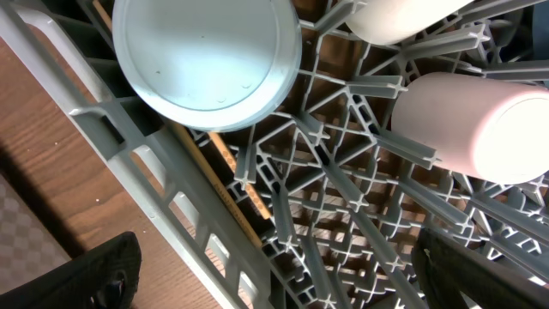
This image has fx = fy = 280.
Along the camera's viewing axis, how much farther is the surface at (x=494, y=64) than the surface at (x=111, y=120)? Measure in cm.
Approximately 6.4 cm.
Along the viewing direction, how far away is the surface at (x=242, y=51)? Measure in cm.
Approximately 14.7 cm.
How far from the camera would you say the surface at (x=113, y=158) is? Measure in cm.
Approximately 15.5 cm.
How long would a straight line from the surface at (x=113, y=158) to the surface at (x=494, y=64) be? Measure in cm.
Approximately 29.8 cm.
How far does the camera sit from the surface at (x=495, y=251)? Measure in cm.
Approximately 28.6 cm.
